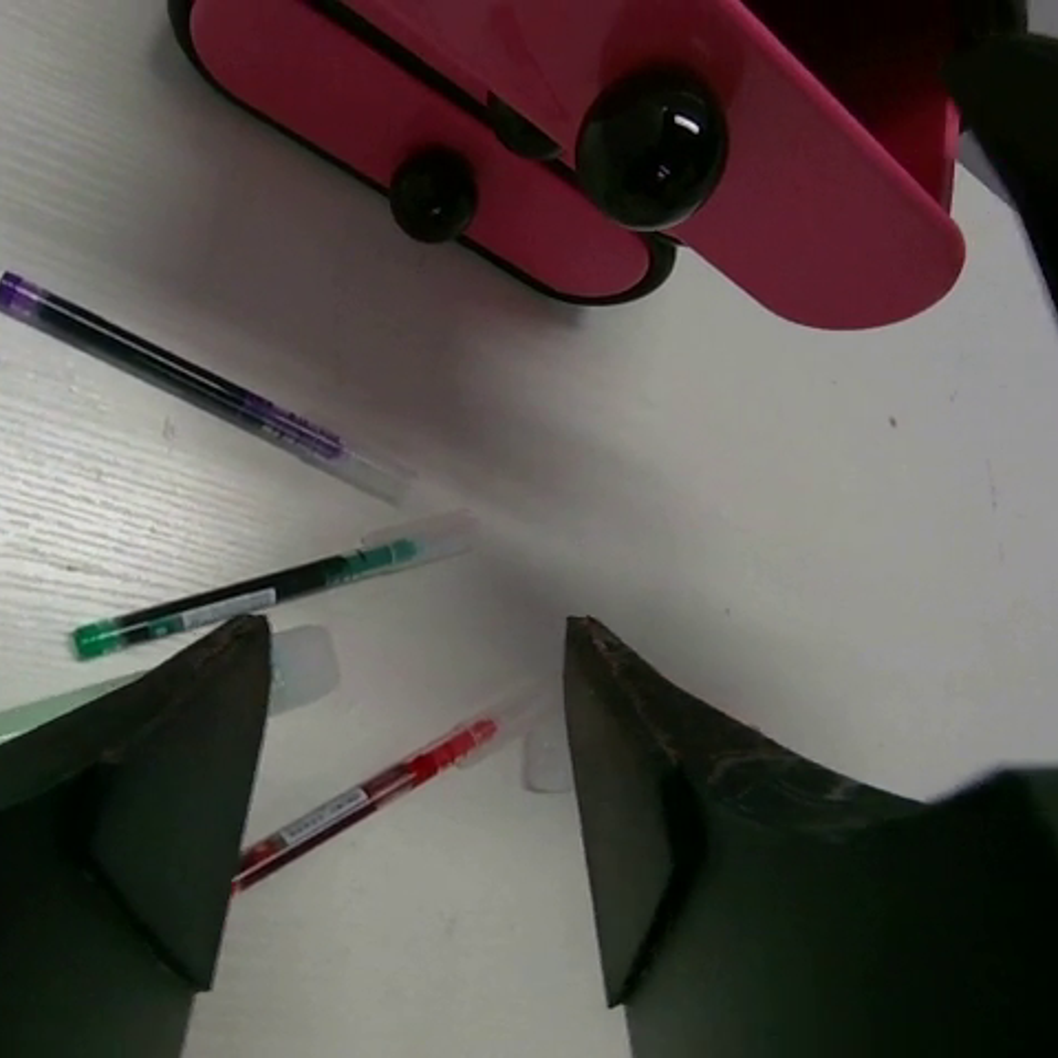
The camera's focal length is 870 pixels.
From the viewpoint of this photo, the black knob at pixel 653,142 is 16.6 cm away.
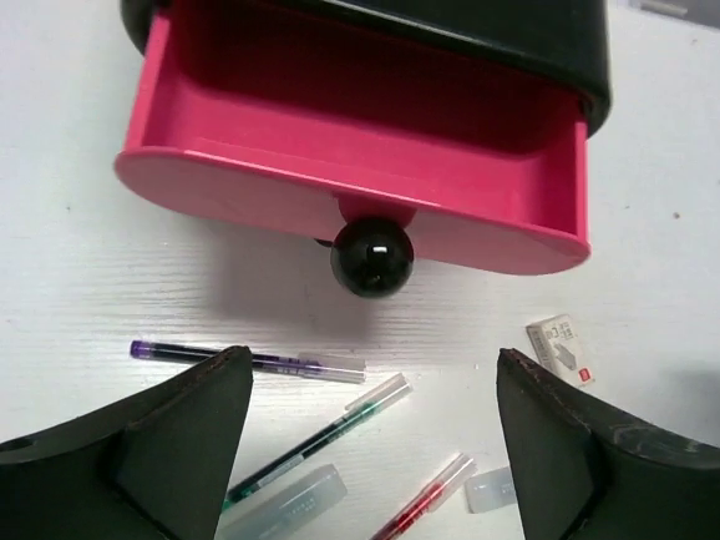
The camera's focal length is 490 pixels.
From the viewpoint of this photo, the red pen is 33.4 cm away.
